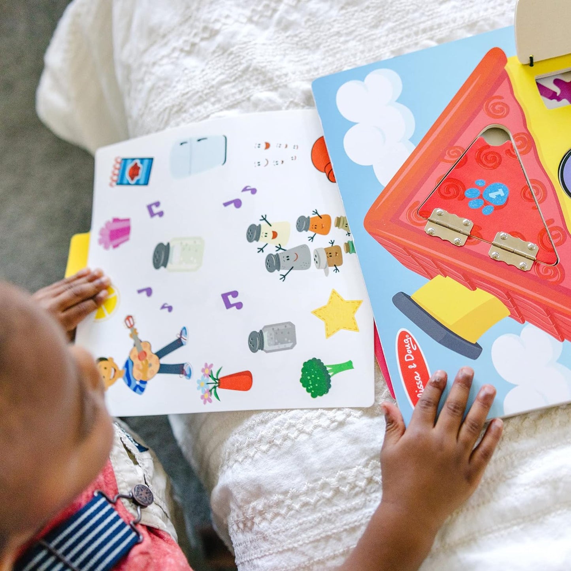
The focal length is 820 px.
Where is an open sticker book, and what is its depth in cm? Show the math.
Location: (227, 273)
Endpoints: (185, 127), (268, 407)
Apparent size = √((268 − 185)² + (407 − 127)²) = 292 px
Real size ≈ 23.0 cm
Distance from the camera = focal length × real size / apparent size = 820 × 23.0 / 292 = 64.6 cm
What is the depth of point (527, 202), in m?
0.59
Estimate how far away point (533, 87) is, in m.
0.62
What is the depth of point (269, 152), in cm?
66.3
